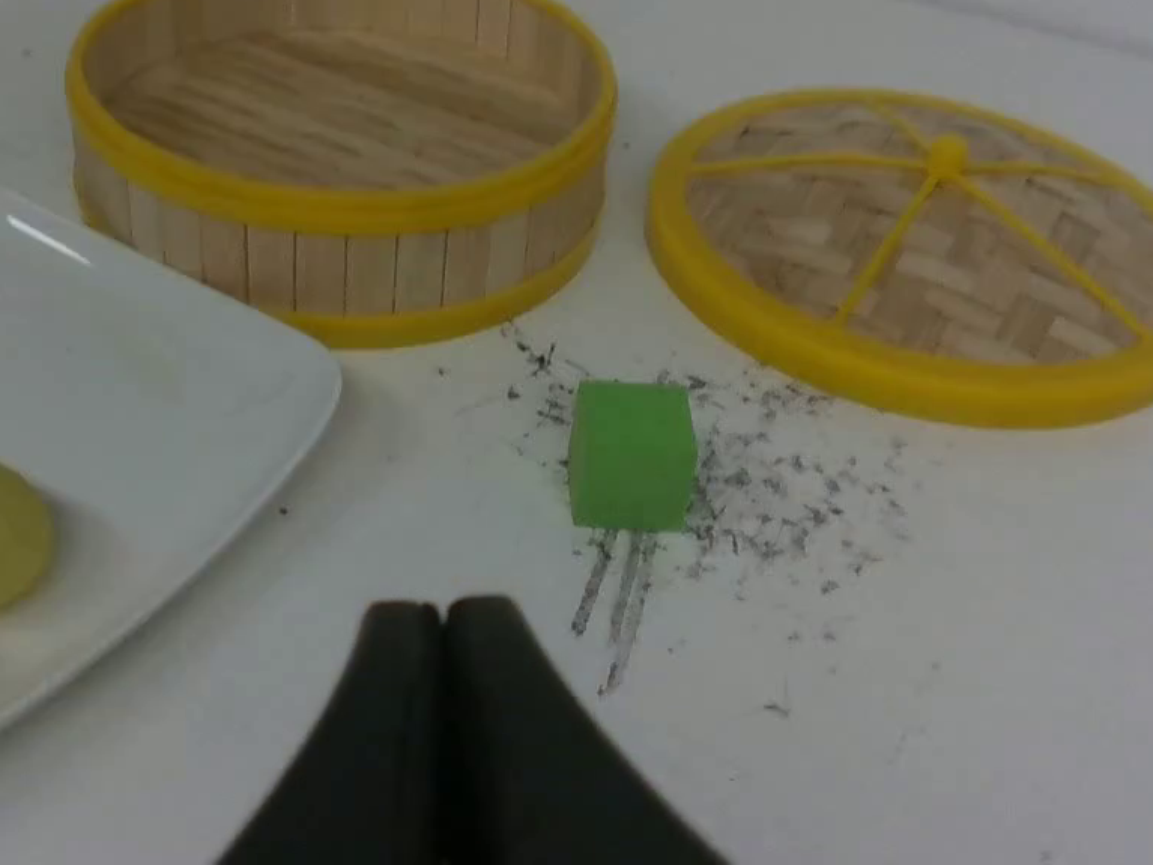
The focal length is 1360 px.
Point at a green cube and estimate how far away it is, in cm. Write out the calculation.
Location: (632, 438)
Edge pixels: (628, 529), (637, 383)
Span in pixels = sqrt((637 - 628)**2 + (529 - 383)**2) = 146 px
Physical span ~ 4.6 cm
Distance from the camera = focal length * physical span / span in pixels = 1360 * 4.6 / 146 = 42.8 cm
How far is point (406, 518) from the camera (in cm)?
43.3
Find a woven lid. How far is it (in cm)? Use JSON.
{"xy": [992, 280], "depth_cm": 49.8}
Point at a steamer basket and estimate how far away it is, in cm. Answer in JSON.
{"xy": [344, 103], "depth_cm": 59.9}
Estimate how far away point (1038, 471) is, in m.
0.458
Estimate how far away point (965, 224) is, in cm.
51.5
